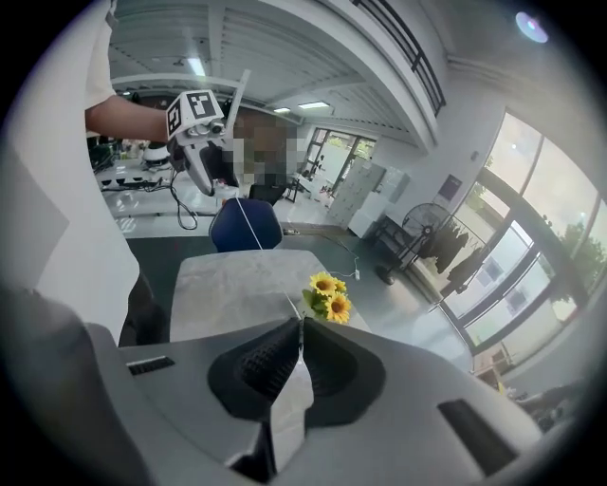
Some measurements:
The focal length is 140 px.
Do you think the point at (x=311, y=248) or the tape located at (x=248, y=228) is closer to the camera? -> The tape located at (x=248, y=228)
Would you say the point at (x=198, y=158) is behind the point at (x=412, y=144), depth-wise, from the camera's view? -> No
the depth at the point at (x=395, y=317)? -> Approx. 1.68m
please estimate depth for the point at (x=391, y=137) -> Approx. 2.56m
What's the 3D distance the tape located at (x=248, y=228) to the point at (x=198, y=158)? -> Approx. 0.68m
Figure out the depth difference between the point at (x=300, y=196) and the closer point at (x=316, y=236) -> Approx. 2.04m
